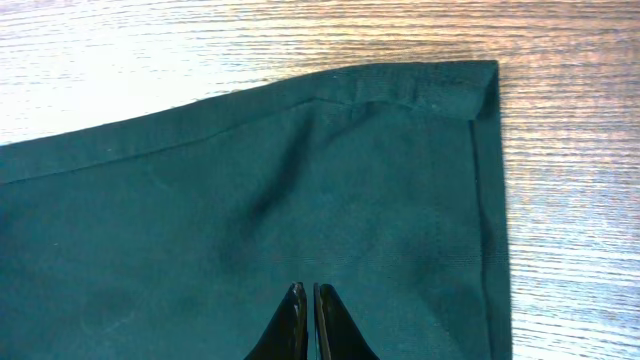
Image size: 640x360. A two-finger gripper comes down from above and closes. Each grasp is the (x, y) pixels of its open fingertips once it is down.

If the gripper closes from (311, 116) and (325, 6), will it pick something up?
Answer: No

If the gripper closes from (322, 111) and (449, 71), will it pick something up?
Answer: No

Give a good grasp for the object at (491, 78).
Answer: [[354, 41], [366, 140]]

